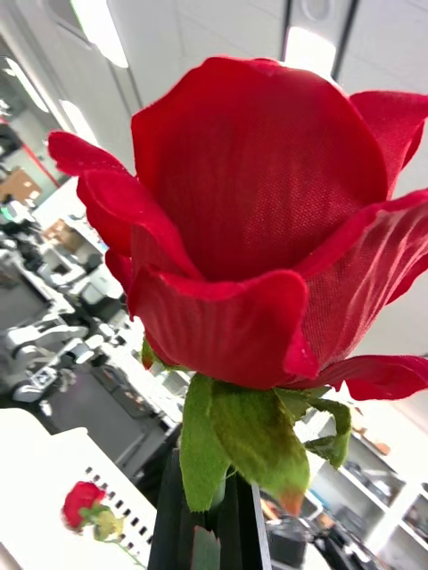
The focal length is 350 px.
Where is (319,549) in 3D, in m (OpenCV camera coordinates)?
(0.314, 0.774, 1.008)

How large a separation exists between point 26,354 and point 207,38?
98.88 inches

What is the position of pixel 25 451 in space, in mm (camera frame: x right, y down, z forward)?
(-322, 287, 596)

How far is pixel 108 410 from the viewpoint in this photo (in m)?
4.267

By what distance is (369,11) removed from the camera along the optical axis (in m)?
1.630

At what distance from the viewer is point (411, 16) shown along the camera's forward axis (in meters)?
1.543

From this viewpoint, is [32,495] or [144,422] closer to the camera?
[32,495]

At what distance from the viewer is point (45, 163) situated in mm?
6378

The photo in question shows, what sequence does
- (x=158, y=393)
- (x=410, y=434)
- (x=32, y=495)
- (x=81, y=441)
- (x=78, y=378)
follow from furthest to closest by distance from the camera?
1. (x=410, y=434)
2. (x=78, y=378)
3. (x=158, y=393)
4. (x=81, y=441)
5. (x=32, y=495)

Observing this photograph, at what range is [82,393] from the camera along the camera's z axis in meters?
4.032

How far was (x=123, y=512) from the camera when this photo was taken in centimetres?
75.9

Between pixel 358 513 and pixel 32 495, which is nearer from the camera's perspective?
pixel 32 495

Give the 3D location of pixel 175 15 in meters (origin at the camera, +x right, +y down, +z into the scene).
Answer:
(-0.277, -2.029, 2.592)

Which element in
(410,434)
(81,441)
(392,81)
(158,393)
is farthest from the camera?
(410,434)

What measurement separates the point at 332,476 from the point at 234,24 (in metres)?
5.374

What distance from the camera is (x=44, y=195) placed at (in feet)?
21.541

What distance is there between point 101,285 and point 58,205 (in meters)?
5.241

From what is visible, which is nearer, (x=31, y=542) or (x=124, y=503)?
(x=31, y=542)

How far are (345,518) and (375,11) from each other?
548.3 cm

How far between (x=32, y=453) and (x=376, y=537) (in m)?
5.495

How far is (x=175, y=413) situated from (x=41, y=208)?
551.7cm

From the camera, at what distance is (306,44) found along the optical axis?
76.89 inches

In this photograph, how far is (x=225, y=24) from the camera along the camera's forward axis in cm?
235.2
